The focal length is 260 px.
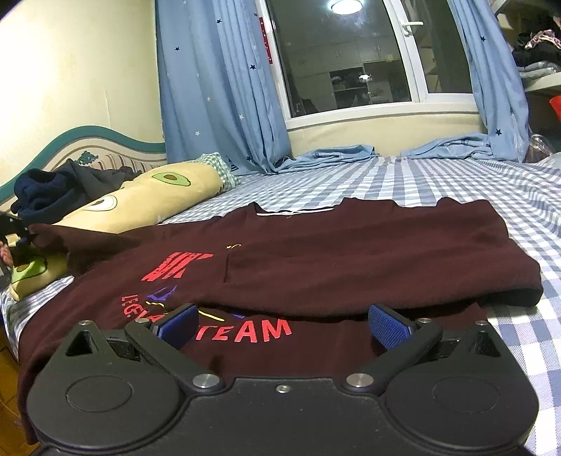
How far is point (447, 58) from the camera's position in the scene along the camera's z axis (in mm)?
1012

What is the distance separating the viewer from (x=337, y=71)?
4.438 ft

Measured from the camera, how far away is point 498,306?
0.146 metres

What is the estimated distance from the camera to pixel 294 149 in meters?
1.500

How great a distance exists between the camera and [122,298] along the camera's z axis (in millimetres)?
284

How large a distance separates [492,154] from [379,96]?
774 mm

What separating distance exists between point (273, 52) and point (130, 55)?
3.551 feet

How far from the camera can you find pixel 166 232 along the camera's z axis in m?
0.535

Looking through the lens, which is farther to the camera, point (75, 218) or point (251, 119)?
point (251, 119)

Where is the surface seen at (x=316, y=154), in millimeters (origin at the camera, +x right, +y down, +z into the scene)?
(176, -481, 1371)

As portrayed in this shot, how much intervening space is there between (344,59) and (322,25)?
307 millimetres

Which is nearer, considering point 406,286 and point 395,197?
point 406,286

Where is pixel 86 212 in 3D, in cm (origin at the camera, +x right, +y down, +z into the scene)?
(-55.9, -8.4, 58.4)

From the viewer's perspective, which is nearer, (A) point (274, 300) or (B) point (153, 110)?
(A) point (274, 300)

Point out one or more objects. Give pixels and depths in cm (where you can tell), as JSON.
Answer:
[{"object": "long yellow avocado-print pillow", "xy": [140, 207], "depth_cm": 70.5}, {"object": "blue checked bed", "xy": [421, 182]}, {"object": "dark maroon T-shirt", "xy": [316, 260], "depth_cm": 28.5}]

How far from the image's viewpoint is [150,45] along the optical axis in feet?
4.716

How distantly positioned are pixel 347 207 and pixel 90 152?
1531 mm

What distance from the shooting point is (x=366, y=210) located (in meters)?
0.421
